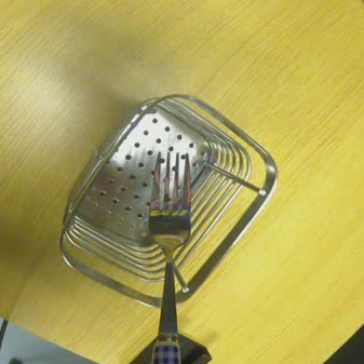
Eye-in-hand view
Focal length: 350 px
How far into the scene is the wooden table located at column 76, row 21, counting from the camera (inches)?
Approx. 8.8 inches
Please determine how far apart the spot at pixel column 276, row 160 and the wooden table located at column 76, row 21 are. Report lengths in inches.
Approx. 7.8 inches
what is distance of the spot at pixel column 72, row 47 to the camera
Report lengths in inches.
Approx. 8.9 inches
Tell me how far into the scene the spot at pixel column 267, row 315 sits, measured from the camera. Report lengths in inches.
Approx. 12.0 inches
